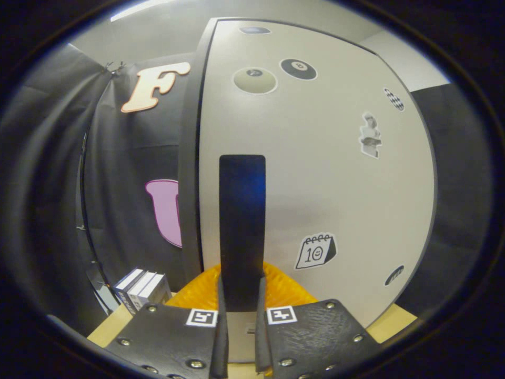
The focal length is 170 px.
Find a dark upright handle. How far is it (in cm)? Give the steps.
Position in the image: (242, 226)
Opposite edges: (219, 233), (264, 233)
Apparent span = 264 - 219 = 45 px
Real span: about 2.9 cm
Distance = focal length * real span / apparent span = 170 * 2.9 / 45 = 11.0 cm
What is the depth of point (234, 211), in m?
0.106
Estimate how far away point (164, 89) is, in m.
0.457
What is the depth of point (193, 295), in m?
0.088
